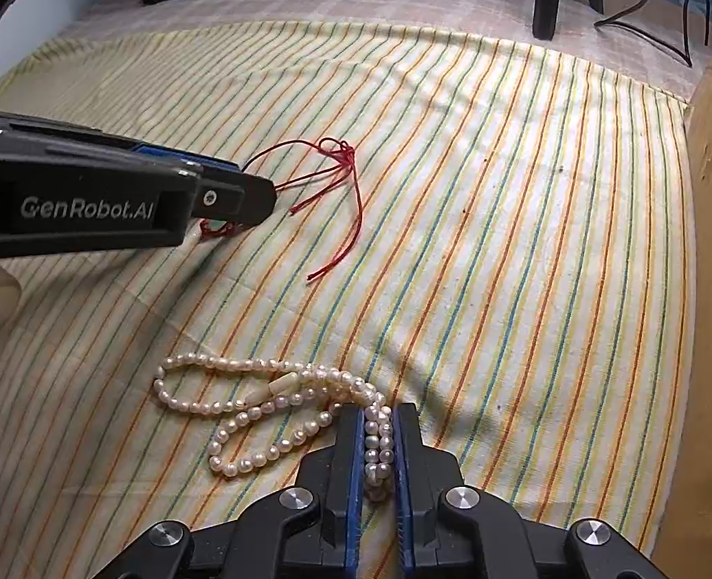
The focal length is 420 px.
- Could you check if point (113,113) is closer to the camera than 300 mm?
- Yes
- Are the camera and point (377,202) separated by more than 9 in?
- No
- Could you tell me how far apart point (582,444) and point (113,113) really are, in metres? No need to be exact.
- It comes to 0.30 m.
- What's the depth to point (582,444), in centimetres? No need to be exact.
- 11 cm, roughly.
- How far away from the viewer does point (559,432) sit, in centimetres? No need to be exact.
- Close to 11 cm.
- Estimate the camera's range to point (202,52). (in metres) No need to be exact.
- 0.24 m.
